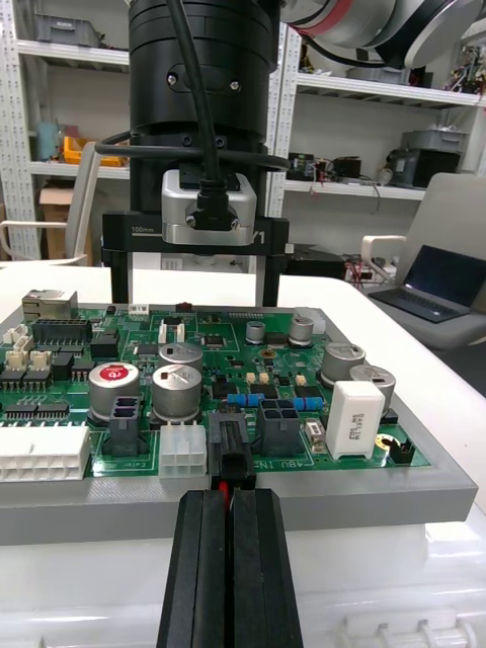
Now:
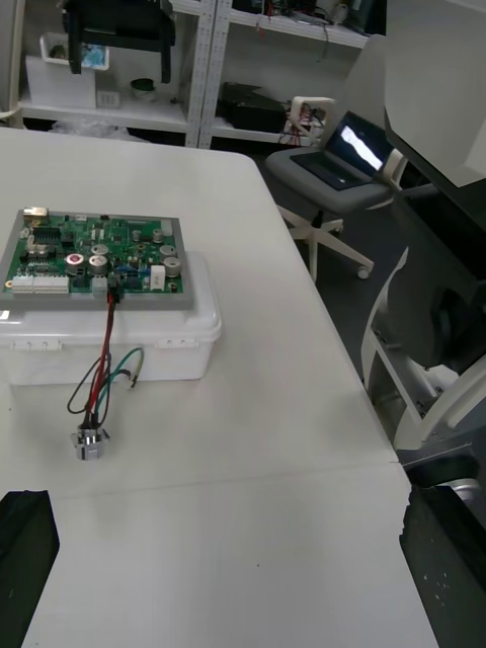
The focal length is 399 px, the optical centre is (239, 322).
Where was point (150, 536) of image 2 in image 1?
out of view
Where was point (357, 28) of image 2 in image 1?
[405, 185]
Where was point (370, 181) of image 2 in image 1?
[468, 312]
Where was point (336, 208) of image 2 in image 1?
[438, 343]
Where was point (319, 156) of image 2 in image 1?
[398, 292]
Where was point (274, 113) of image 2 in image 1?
[335, 264]
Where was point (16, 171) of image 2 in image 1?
hidden
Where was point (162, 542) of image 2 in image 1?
out of view
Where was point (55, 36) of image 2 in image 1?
hidden
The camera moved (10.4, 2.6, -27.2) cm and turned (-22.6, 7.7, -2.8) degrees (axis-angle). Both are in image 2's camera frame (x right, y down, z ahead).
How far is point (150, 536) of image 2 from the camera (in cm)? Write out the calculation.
In image 1: out of view, so can't triangulate
Depth ~ 38.0 cm
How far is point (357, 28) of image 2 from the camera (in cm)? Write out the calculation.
In image 1: (405, 185)
Lens distortion: too large to triangulate
Depth ~ 251.8 cm
